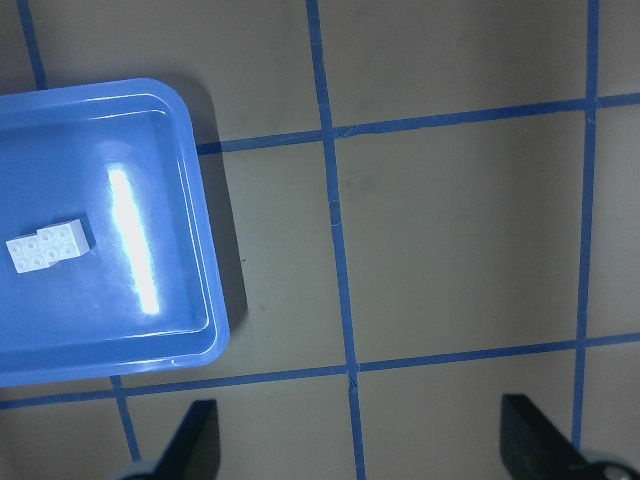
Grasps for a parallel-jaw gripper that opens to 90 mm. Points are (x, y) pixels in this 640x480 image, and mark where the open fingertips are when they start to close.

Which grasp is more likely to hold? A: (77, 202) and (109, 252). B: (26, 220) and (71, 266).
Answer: B

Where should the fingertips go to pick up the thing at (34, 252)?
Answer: [[38, 216], [66, 270]]

